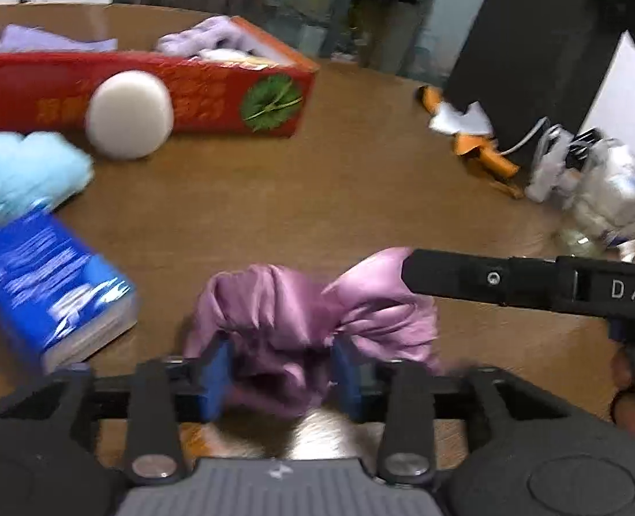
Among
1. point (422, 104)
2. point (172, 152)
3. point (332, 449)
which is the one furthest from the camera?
point (422, 104)

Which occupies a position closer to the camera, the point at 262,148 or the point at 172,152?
the point at 172,152

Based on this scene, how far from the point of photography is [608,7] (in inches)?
16.98

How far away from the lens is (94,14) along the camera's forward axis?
39.5cm

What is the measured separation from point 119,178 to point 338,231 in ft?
0.51

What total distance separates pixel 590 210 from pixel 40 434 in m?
0.54

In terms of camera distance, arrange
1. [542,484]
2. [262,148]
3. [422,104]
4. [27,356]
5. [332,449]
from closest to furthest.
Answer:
[542,484] → [27,356] → [332,449] → [262,148] → [422,104]

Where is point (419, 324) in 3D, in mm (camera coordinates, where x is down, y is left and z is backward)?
(29, -44, -182)

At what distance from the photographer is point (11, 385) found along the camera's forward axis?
5.33 inches

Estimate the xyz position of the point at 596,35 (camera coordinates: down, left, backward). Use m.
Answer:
(-0.318, -0.423, -0.477)

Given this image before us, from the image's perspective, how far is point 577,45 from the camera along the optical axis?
484mm

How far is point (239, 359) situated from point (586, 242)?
0.46 meters

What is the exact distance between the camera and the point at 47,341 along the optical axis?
0.13m

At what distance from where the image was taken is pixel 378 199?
1.166 feet

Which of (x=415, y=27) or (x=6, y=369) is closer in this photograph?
(x=6, y=369)

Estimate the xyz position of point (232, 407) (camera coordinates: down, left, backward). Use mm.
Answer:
(62, 34, -169)

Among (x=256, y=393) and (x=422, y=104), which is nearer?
(x=256, y=393)

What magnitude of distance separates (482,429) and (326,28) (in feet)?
7.80

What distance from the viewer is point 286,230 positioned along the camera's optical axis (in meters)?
0.28

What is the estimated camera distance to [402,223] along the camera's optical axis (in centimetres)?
33.7

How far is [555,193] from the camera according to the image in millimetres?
544

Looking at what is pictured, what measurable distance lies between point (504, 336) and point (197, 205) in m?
0.22

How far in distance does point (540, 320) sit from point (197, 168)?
0.924 ft
